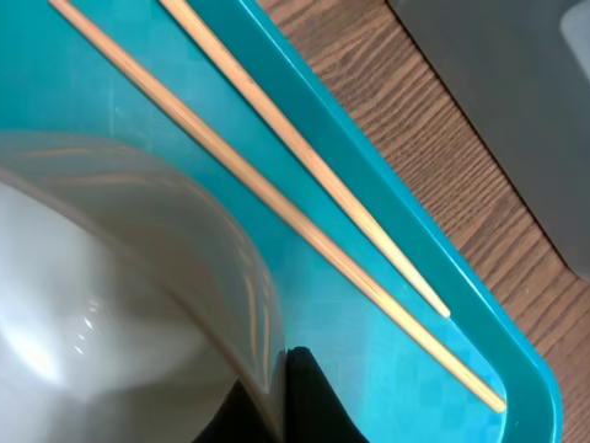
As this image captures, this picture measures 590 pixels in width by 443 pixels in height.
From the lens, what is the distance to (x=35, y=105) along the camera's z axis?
0.13 m

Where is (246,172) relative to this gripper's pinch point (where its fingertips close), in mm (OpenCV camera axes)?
(-14, -52, 49)

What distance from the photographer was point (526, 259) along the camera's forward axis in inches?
7.23

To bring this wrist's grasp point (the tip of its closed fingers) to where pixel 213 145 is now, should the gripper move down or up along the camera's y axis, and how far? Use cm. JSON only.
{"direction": "up", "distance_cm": 6.1}

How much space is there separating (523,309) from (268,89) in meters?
0.15

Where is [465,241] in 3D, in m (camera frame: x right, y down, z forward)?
(0.074, 0.009, 0.176)

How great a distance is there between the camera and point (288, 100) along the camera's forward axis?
0.469 ft

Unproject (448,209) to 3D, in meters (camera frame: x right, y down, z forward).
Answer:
(0.065, -0.005, 0.172)

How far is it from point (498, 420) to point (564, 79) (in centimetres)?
15.1

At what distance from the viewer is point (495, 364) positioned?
0.18 meters

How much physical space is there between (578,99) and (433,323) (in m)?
0.10

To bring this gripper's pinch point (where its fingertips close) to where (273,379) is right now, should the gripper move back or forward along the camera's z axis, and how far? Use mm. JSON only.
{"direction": "back", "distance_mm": 18}

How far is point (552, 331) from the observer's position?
192mm

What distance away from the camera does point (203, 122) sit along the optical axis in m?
0.14

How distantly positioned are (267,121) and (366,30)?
5.4 centimetres

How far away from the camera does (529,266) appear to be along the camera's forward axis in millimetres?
184

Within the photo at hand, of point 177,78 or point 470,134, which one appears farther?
point 470,134

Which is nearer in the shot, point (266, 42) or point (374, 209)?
point (266, 42)

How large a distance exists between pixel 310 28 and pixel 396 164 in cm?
6.2

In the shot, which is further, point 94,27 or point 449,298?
point 449,298

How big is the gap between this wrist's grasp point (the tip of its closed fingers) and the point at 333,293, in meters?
0.07

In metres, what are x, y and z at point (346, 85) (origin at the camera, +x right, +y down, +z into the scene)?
(0.020, -0.053, 0.156)

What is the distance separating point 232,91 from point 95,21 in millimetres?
50

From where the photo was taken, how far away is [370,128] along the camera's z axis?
0.525 ft

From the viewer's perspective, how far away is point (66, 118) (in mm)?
133
